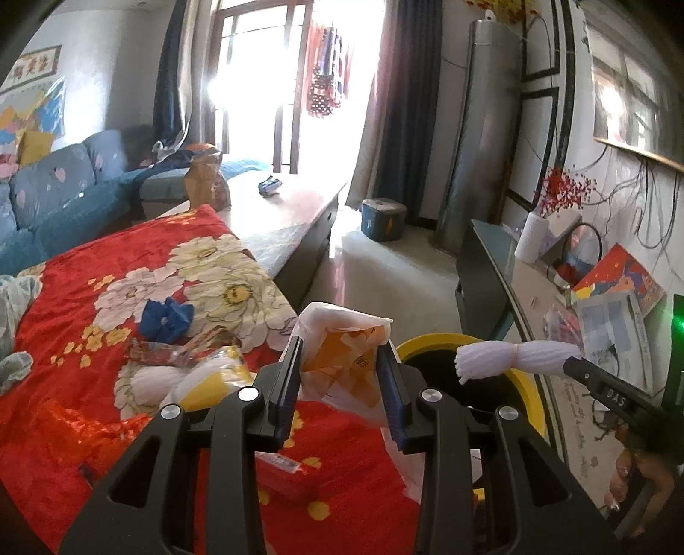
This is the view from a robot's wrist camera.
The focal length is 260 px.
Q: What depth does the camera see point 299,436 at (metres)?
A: about 0.194 metres
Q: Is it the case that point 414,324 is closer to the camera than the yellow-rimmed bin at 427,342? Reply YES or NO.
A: NO
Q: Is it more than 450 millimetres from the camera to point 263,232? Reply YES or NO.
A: YES
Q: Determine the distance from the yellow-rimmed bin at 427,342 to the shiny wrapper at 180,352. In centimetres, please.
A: about 33.9 centimetres
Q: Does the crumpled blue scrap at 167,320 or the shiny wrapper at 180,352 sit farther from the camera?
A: the crumpled blue scrap
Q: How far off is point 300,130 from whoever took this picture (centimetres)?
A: about 215.0 centimetres
